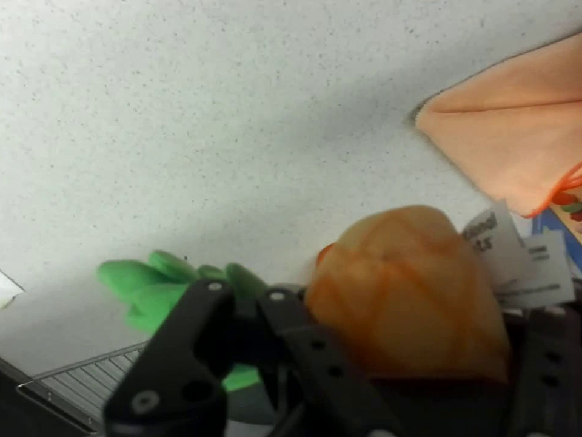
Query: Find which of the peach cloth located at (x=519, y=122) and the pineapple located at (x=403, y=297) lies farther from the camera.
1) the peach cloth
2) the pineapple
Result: 1
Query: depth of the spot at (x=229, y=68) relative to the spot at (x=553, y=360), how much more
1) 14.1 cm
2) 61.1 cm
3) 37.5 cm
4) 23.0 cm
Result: 4
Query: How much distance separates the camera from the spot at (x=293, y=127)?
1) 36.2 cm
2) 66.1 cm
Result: 1
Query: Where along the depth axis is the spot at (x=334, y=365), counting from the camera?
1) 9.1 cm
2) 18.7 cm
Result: 1
